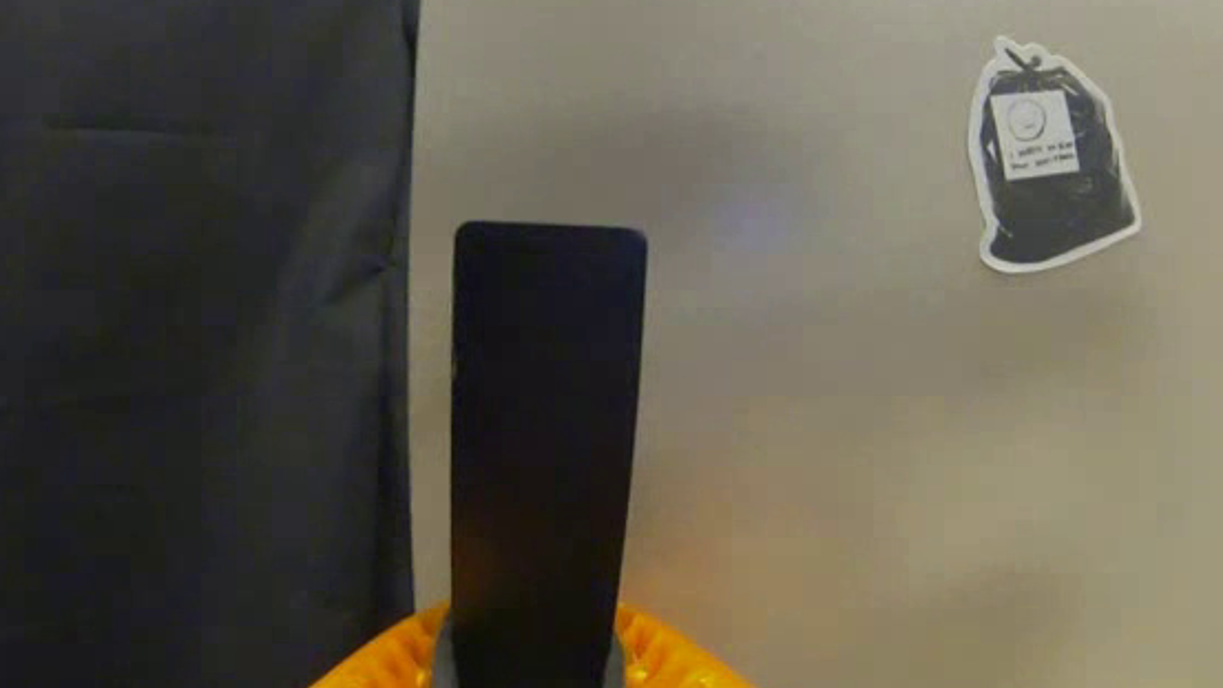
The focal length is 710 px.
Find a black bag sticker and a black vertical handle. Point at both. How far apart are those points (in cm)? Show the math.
Black bag sticker: pixel (1044, 169), depth ≈ 11.6 cm
Black vertical handle: pixel (545, 279), depth ≈ 11.1 cm
Difference across the image ≈ 10.9 cm
Depth difference = 11.6 − 11.1 = 0.5 cm
Distance = √(difference across the image² + depth difference²) = √(10.9² + 0.5²) = 10.9 cm
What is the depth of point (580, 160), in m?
0.14
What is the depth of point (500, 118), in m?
0.15
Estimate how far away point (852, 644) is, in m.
0.13
